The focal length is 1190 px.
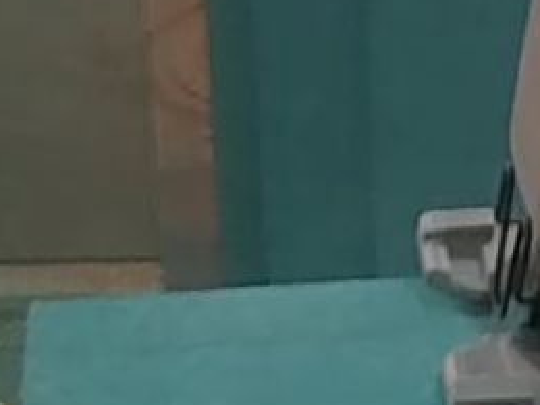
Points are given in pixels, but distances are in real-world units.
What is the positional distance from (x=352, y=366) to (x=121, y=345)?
0.07 metres

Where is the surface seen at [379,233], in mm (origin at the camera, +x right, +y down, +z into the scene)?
(108, 31, 1190)

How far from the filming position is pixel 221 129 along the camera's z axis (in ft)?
3.87

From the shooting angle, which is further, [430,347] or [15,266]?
[15,266]

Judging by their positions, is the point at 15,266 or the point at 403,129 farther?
the point at 15,266

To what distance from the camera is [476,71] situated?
3.752ft

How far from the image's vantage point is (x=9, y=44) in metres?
1.20

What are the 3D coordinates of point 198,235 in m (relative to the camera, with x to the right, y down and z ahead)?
(-0.073, 0.034, 1.205)

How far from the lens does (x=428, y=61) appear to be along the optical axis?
3.760ft

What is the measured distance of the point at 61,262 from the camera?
130.3 centimetres

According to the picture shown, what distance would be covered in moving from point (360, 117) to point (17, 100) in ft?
1.17

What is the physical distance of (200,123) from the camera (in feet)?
3.86

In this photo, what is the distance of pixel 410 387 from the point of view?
0.34 metres

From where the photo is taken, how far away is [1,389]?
1.19 metres

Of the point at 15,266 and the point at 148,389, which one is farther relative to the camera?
the point at 15,266

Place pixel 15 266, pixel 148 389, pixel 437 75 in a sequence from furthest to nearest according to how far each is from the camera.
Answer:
pixel 15 266
pixel 437 75
pixel 148 389

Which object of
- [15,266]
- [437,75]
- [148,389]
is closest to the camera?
[148,389]

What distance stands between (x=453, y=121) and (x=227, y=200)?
0.24 meters

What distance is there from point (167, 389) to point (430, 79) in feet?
2.78

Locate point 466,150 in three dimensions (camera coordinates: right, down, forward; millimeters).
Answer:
(189, -50, 1160)

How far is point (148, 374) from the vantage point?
345 mm

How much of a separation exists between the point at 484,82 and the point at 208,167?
11.04 inches

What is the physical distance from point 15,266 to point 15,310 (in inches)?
2.10
